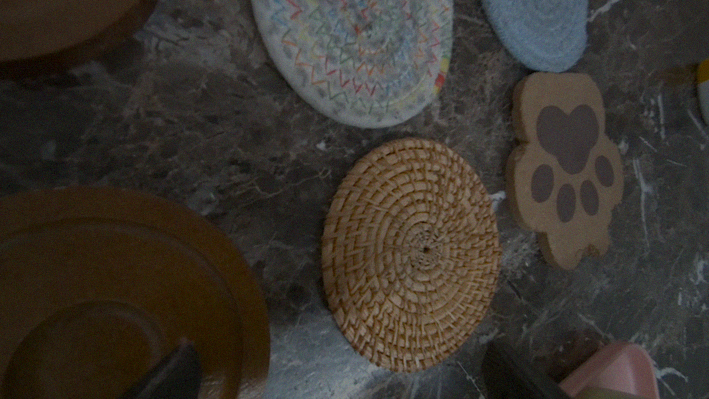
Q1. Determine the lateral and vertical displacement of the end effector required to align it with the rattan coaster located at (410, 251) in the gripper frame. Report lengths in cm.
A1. right 3.5 cm, then up 0.2 cm

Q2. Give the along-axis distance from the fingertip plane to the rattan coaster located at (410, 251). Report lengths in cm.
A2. roughly 5.4 cm

